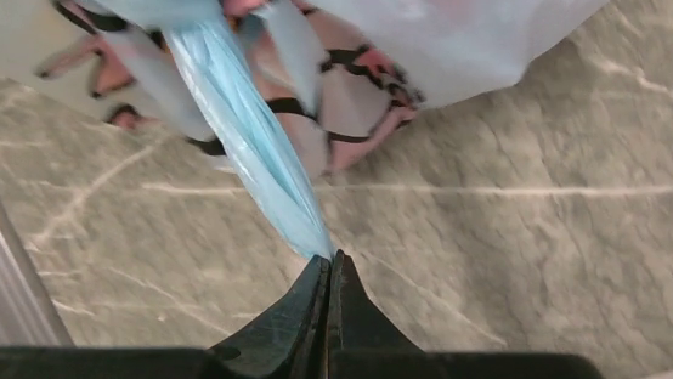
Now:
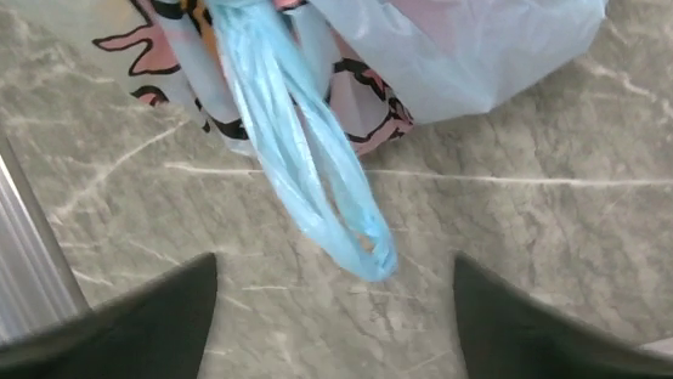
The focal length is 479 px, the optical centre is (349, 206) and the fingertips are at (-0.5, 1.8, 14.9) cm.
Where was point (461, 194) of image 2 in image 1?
[462, 209]
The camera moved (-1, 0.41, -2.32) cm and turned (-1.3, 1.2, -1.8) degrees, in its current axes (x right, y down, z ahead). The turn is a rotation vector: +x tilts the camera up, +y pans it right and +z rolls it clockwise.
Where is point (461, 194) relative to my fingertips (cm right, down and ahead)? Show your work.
In image 1: (462, 209)
Lens distortion: small, but the shift is too small to rely on once the turn is undone
Depth ≈ 27.1 cm
Right of the camera = (x - centre x) * depth / focal length = (461 - 349) * 27.1 / 479 = 6.3 cm
Down from the camera = (y - centre y) * depth / focal length = (194 - 206) * 27.1 / 479 = -0.7 cm
Offset = (right, down, depth) - fingertips = (6.3, -0.7, 27.1) - (-0.5, 1.8, 14.9) = (6.8, -2.5, 12.2) cm
Between the fingers? no
